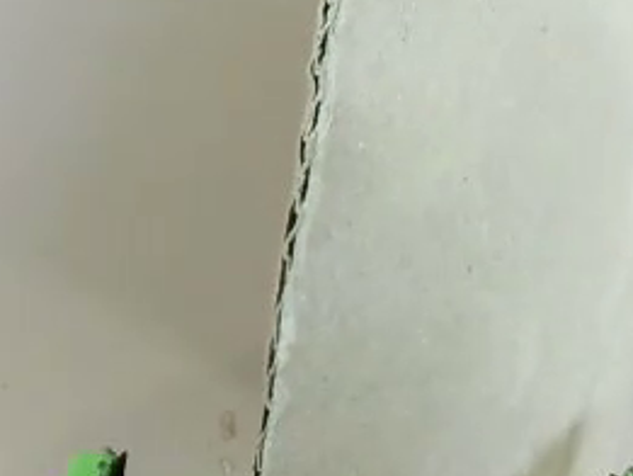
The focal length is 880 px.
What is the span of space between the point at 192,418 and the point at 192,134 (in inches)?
3.54

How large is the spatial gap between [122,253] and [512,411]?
159mm

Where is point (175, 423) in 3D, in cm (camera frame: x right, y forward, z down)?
(-4.5, 27.4, 5.9)

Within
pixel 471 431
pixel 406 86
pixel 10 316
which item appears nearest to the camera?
pixel 406 86

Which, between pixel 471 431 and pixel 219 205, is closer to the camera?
pixel 471 431

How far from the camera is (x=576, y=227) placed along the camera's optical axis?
0.133m

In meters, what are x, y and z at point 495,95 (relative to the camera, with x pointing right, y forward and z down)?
(0.024, 0.113, -0.019)

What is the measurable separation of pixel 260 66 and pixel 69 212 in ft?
0.235

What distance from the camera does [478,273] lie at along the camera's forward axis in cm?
11.8

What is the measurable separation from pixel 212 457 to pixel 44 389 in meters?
0.059

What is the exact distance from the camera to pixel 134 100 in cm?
25.3

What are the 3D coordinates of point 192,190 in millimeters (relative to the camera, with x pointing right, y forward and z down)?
(-37, 262, -14)

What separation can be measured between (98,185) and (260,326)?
6.7 centimetres

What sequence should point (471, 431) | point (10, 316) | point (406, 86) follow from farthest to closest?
1. point (10, 316)
2. point (471, 431)
3. point (406, 86)

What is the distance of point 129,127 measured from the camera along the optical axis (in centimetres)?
25.4

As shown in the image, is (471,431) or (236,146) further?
(236,146)

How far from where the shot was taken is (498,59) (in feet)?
0.368

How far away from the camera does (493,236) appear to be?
11.9 cm

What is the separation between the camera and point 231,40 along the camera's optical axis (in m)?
0.256

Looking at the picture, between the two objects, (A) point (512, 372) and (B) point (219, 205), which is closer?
(A) point (512, 372)

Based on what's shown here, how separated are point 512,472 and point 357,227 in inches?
2.25

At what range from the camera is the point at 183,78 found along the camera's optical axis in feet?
0.836

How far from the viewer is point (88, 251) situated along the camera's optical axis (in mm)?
258
